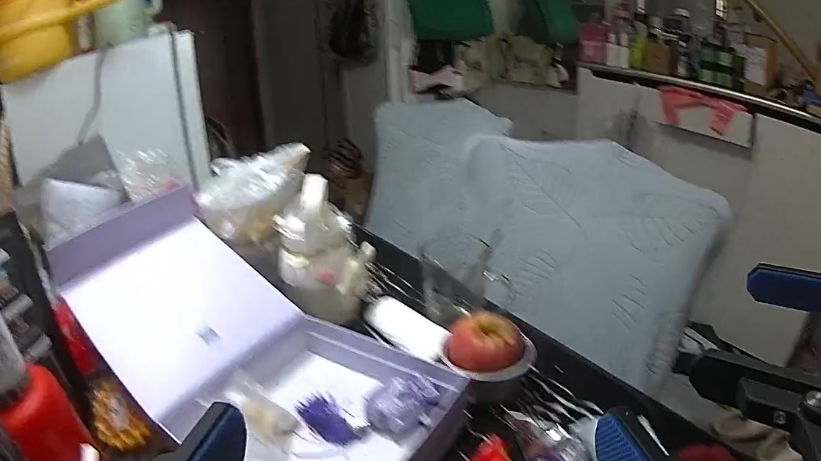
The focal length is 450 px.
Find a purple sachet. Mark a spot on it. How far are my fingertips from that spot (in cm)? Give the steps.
Where the fingertips would meet: pixel (415, 396), depth ~ 13.1 cm
Purple sachet: pixel (395, 407), depth ~ 41.4 cm
Forward = object depth - fingertip depth = 41.4 - 13.1 = 28.3 cm
Right of the fingertips ~ -1.9 cm
Down from the fingertips ~ 8.6 cm
Distance = sqrt(forward**2 + right**2 + down**2) = sqrt(28.3**2 + (-1.9)**2 + 8.6**2) = 29.6 cm
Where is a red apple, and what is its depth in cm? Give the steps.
Pixel: (485, 340)
Edges: (446, 342), (522, 342)
Size in pixels = 522 - 446 = 76 px
Real size ~ 7.7 cm
Depth = focal length * real size / size in pixels = 450 * 7.7 / 76 = 45.6 cm
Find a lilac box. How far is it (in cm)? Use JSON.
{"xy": [175, 310], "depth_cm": 46.0}
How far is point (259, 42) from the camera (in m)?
3.38
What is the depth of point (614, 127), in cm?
160.1
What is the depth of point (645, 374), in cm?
57.0
